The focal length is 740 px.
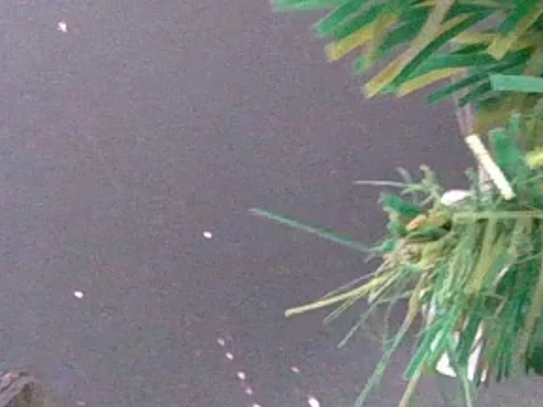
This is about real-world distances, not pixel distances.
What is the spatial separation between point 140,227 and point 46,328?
5.3 cm

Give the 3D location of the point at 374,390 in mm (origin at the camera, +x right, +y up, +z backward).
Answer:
(35, -63, -256)

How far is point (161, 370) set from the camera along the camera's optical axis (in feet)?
0.912

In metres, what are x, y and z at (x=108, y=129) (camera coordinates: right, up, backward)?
(-0.069, 0.032, -0.317)

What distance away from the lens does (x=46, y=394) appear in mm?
287

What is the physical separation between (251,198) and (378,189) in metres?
0.049

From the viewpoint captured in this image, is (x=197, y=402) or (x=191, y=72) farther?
(x=191, y=72)

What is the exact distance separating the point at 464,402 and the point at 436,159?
3.42 inches

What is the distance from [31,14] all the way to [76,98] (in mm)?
57

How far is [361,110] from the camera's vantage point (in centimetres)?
28.9

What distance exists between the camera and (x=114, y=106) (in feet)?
1.050

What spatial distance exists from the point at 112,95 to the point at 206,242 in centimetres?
8.3

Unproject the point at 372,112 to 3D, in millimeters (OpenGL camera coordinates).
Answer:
(40, 36, -287)

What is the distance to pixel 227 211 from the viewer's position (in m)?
0.291

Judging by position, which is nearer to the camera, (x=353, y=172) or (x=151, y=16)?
(x=353, y=172)

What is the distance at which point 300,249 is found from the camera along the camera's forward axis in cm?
27.8

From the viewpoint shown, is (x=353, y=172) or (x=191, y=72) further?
(x=191, y=72)

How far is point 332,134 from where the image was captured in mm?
289

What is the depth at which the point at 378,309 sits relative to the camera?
263 millimetres

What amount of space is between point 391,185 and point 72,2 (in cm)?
17.8

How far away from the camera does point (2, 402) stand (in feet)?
0.279
